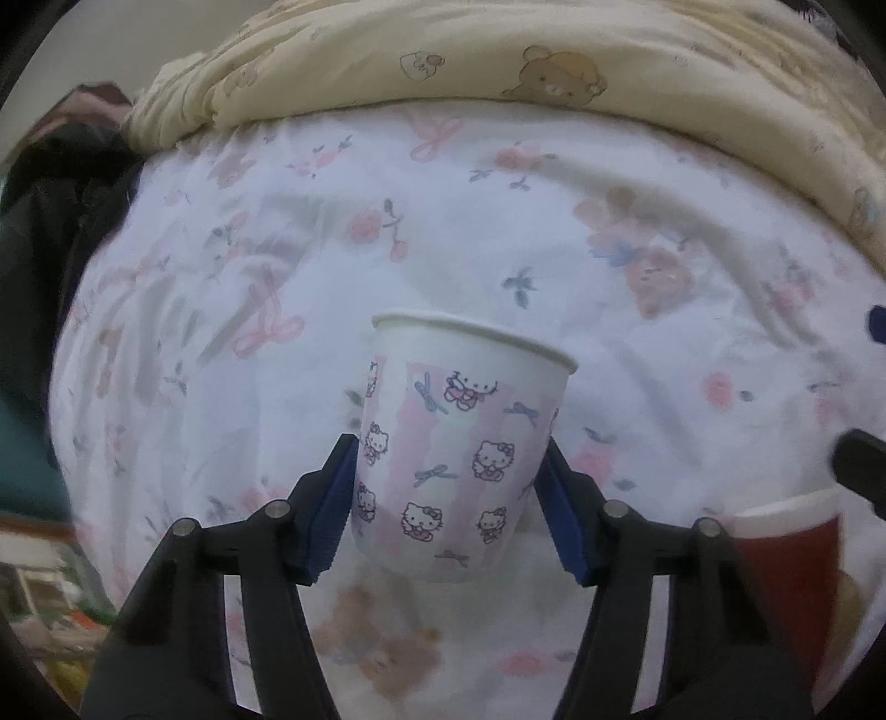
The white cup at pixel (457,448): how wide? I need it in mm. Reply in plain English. A gripper closing on the white cup at pixel (457,448) needs an opening of about 48 millimetres.
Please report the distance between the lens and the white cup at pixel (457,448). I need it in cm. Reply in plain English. The z-distance from the camera to the white cup at pixel (457,448) is 7.7 centimetres.
